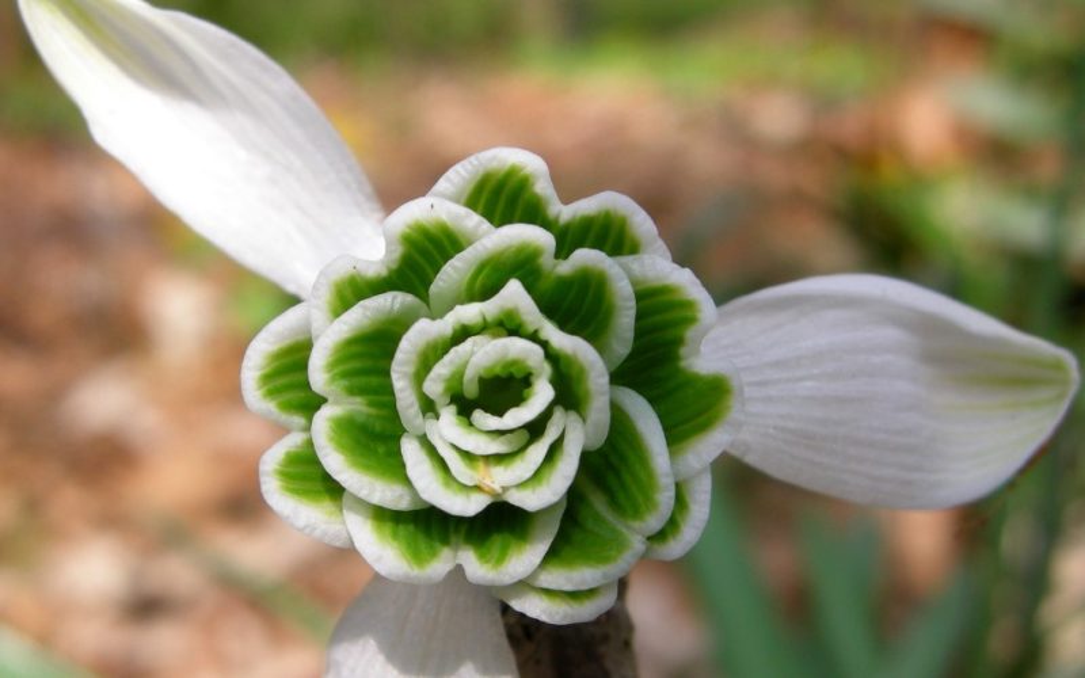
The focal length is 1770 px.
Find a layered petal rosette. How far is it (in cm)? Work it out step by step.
Position in the image: (499, 393)
Opposite edges: (247, 397), (731, 389)
Apparent size = √((731 − 247)² + (397 − 389)²) = 484 px
Real size ≈ 1.7 cm
Depth = focal length × real size ÷ apparent size = 1770 × 1.7 ÷ 484 = 6.2 cm
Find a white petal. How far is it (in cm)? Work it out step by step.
Position in the image: (886, 389)
Opposite edges: (707, 360), (1059, 416)
Apparent size = √((1059 − 707)² + (416 − 360)²) = 356 px
Real size ≈ 1.4 cm
Depth = focal length × real size ÷ apparent size = 1770 × 1.4 ÷ 356 = 7.0 cm
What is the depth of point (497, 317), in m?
0.063
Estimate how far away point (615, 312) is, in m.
0.063
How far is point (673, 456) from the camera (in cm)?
6.5
